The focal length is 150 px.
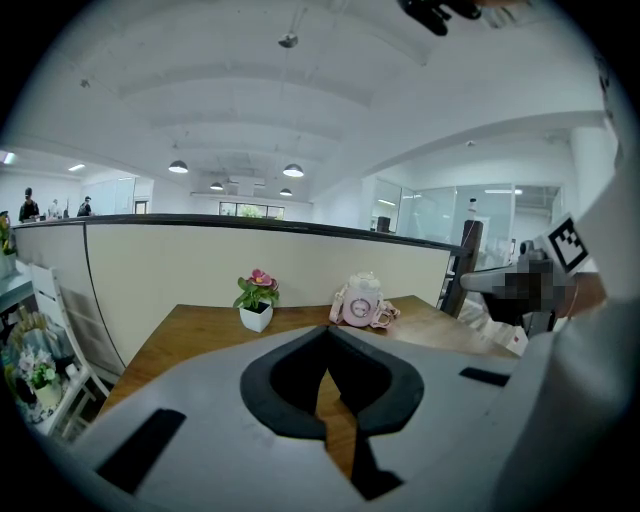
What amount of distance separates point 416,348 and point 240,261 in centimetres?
46.1

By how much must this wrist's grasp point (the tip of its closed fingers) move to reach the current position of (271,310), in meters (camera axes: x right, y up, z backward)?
(-0.148, -0.103, -0.274)

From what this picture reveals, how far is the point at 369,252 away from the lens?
0.549m

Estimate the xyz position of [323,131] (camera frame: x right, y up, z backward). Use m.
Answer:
(0.014, 3.002, -3.102)

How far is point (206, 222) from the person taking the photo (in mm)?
370

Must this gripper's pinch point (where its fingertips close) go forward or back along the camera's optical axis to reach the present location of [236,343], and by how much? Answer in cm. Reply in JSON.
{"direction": "forward", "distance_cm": 18.5}

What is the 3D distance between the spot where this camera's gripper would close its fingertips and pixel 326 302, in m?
0.442

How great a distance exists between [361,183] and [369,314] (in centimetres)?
326.8

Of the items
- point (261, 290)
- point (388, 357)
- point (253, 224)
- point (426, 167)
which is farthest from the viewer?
point (426, 167)

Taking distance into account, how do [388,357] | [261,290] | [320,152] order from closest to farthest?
[388,357]
[261,290]
[320,152]

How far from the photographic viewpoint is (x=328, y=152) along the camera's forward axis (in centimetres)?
393.6

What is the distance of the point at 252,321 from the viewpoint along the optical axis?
0.339 meters

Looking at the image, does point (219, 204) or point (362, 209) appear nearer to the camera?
point (362, 209)

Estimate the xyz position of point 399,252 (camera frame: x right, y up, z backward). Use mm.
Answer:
(325, 4, -599)

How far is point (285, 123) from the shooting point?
2.847 meters

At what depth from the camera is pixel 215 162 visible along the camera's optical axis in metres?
3.919

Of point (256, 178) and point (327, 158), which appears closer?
point (327, 158)

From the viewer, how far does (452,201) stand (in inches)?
105.26

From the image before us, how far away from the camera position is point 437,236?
3058 millimetres

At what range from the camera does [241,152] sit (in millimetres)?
3690

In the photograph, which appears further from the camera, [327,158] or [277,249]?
[327,158]

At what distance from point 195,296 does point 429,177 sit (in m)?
4.548

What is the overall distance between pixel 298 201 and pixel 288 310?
514.1 centimetres

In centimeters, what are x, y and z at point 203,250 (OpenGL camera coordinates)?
(-35.0, 0.9, -37.4)

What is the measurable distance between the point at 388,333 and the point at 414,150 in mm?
2296

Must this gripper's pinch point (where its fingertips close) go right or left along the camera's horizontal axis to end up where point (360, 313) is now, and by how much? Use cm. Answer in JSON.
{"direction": "right", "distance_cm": 9.6}

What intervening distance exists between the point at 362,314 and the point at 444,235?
370.0 cm
